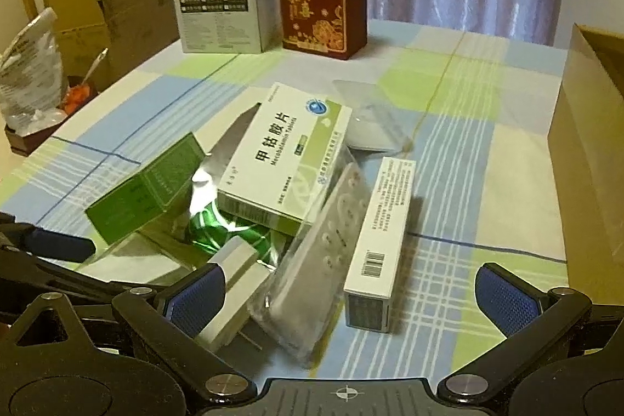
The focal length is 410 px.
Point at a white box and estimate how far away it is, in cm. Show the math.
Pixel: (373, 269)
Edge pixels: (359, 240), (401, 247)
Span in the image = √((401 - 359)² + (247 - 240)²) = 43 px
Actual span ≈ 2.6 cm
Distance from the camera = focal length × actual span / span in the image = 410 × 2.6 / 43 = 24.8 cm
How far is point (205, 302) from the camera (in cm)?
10.7
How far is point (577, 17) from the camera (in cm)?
100.2
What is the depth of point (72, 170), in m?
0.366
